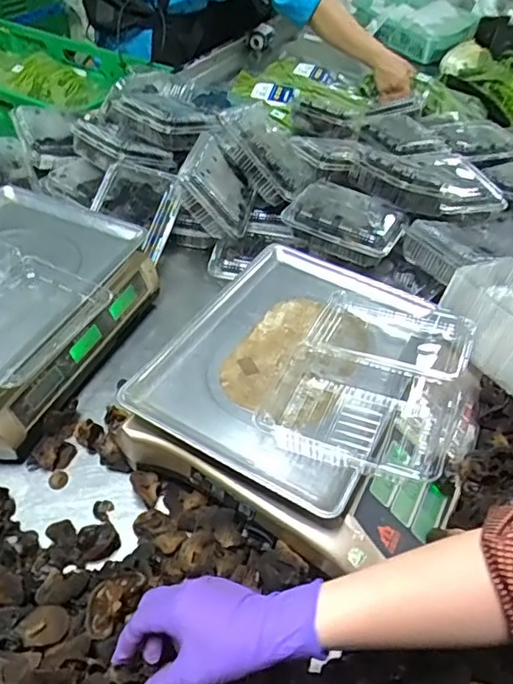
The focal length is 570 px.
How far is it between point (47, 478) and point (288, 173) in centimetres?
57.5

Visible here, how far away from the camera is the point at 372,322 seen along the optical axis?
2.314ft

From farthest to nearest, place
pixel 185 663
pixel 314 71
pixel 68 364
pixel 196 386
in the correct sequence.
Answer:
1. pixel 314 71
2. pixel 68 364
3. pixel 196 386
4. pixel 185 663

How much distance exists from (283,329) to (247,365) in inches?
2.93

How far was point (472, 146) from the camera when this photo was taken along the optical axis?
3.468 feet

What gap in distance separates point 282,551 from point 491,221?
68.5 cm

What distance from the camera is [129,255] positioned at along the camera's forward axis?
79.0 cm

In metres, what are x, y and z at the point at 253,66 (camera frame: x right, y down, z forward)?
(-0.008, -0.748, 1.543)

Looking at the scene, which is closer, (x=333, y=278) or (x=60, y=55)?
(x=333, y=278)

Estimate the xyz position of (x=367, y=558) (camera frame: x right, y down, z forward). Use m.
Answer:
(0.104, 0.203, 0.530)

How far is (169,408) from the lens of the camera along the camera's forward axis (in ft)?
1.880

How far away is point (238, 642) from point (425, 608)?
0.438ft

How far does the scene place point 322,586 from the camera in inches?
16.65

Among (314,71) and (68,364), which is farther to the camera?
(314,71)

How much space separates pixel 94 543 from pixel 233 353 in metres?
0.247

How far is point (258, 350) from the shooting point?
0.653 meters

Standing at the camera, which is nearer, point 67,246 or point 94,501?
point 94,501

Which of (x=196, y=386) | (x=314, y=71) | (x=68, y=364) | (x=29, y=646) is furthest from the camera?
(x=314, y=71)

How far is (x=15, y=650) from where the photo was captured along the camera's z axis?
1.519ft

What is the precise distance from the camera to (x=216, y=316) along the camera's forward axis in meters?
0.683

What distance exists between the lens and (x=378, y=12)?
149.3 centimetres

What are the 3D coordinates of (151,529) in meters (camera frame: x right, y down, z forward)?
(-0.107, 0.191, 0.577)

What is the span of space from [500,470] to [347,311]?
257 mm
